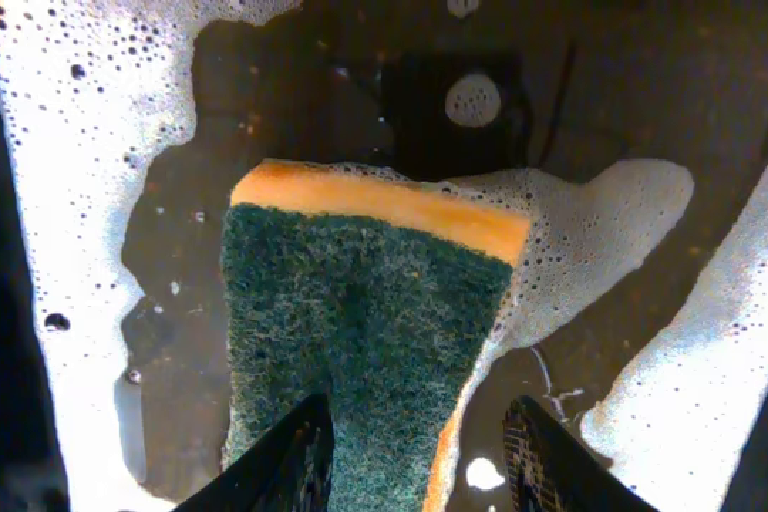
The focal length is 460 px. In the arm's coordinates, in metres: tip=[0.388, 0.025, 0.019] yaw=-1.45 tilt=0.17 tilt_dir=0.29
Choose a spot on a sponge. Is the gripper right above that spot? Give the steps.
Sponge: pixel (364, 327)
Where the gripper would land: (412, 419)
Gap right in the picture ≈ -0.010 m
Gap up in the picture ≈ 0.020 m
Picture right, in the arm's axes = (cos(yaw), sin(yaw)) = (cos(-1.45), sin(-1.45)) = (0.121, -0.993)
Picture up, in the arm's axes = (-sin(yaw), cos(yaw)) = (0.993, 0.121)
Move = gap right × picture right + gap up × picture up = -0.010 × (0.121, -0.993) + 0.020 × (0.993, 0.121) = (0.019, 0.012) m
Target = tip + move = (0.388, 0.025) + (0.019, 0.012) = (0.407, 0.037) m
Distance to move = √(0.019² + 0.012²) = 0.022 m
Lined up (within 0.02 m)? 0.022 ≥ 0.02, so no
